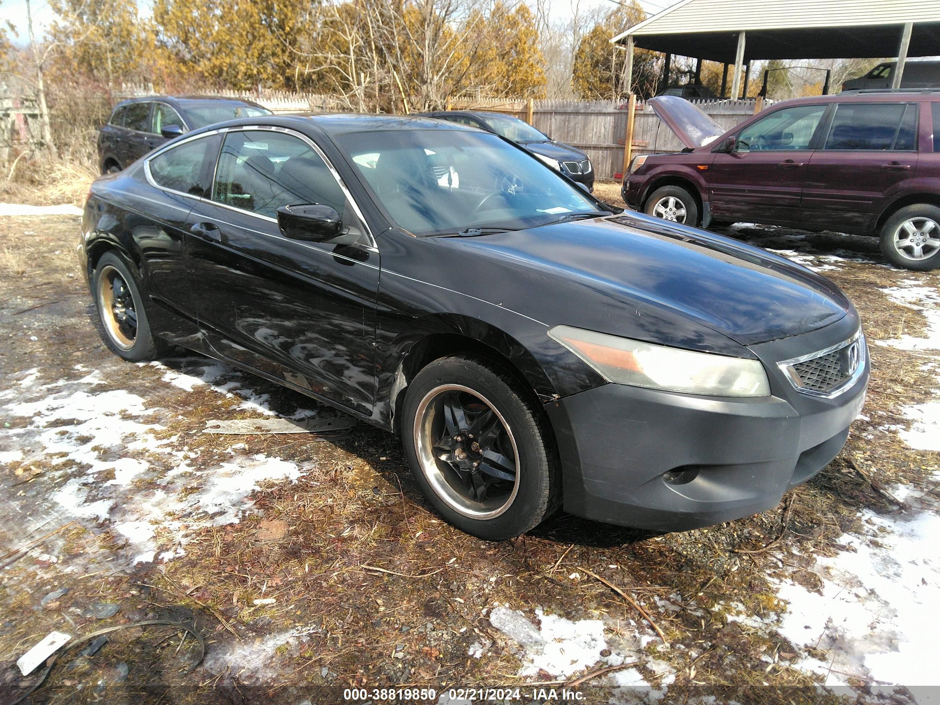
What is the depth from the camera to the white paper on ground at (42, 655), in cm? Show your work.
Opposite edges: (21, 673), (67, 634)
Actual size parallel to the image plane ≈ 19.7 cm
Apparent size = √((67 - 21)² + (673 - 634)²) = 60 px
Focal length ≈ 660 px
Depth = focal length · actual size / apparent size = 660 · 19.7 / 60 = 216.7 cm
